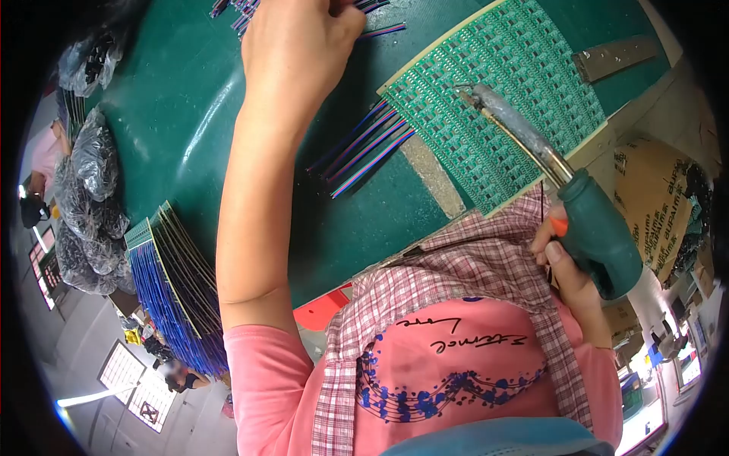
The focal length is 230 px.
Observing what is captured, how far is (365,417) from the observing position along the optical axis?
14.2 centimetres

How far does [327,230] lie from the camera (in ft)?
0.883

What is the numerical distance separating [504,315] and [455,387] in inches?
3.10

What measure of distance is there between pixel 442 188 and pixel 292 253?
0.668 feet

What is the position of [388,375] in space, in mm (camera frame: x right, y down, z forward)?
(13, 119, 166)

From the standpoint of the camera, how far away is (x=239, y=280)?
0.616 ft

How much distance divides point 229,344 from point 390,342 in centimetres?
16.2

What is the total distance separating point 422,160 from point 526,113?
0.378 feet

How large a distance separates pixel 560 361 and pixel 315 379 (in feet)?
0.711

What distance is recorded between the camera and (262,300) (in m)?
0.217

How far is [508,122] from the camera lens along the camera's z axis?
11.4 cm

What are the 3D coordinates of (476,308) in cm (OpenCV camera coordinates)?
(9.6, 7.1, 19.0)

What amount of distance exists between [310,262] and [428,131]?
0.704 feet

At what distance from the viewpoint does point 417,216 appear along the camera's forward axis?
240 mm

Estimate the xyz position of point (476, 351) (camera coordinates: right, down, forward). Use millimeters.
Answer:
(86, 100, 160)

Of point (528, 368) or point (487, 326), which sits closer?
point (528, 368)

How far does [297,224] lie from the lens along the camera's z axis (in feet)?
0.884

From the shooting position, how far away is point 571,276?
0.443ft

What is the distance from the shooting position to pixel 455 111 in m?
0.176
